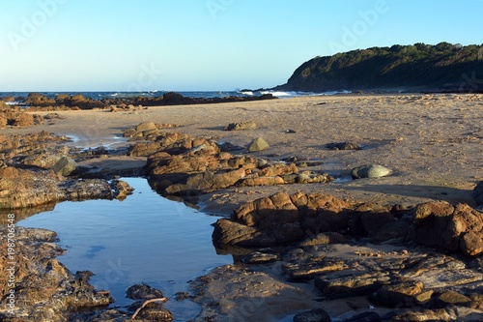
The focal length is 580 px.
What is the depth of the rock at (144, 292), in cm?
585.2
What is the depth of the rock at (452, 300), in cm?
479.1
